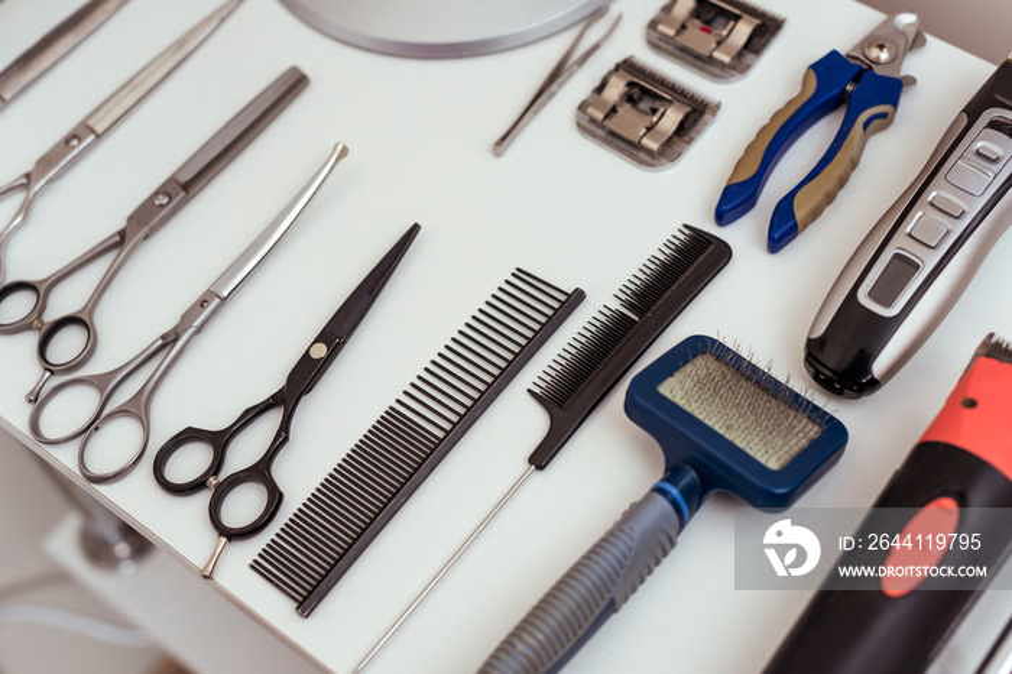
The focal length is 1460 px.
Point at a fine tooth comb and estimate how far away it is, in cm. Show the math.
Location: (412, 437)
Edge pixels: (279, 587), (548, 284)
Span in pixels = √((548 − 279)² + (587 − 284)²) = 405 px
Actual span ≈ 16.4 cm
Distance from the camera = focal length × actual span / span in pixels = 1460 × 16.4 / 405 = 59.1 cm
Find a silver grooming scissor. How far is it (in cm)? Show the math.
Location: (171, 343)
Edge pixels: (78, 465), (347, 152)
Span in pixels = √((347 − 78)² + (465 − 152)²) = 413 px
Actual span ≈ 17.5 cm
Distance from the camera = focal length × actual span / span in pixels = 1460 × 17.5 / 413 = 61.9 cm
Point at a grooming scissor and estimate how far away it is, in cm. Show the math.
Location: (279, 398)
Edge pixels: (201, 574), (415, 224)
Span in pixels = √((415 − 201)² + (574 − 224)²) = 410 px
Actual span ≈ 16.8 cm
Distance from the camera = focal length × actual span / span in pixels = 1460 × 16.8 / 410 = 59.8 cm
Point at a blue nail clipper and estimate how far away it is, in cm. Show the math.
Location: (813, 104)
Edge pixels: (729, 223), (917, 18)
Span in pixels = √((917 − 729)² + (223 − 18)²) = 278 px
Actual span ≈ 12.0 cm
Distance from the camera = focal length × actual span / span in pixels = 1460 × 12.0 / 278 = 63.0 cm
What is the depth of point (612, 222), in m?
0.634
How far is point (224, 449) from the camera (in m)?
0.591
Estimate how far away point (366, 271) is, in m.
0.634
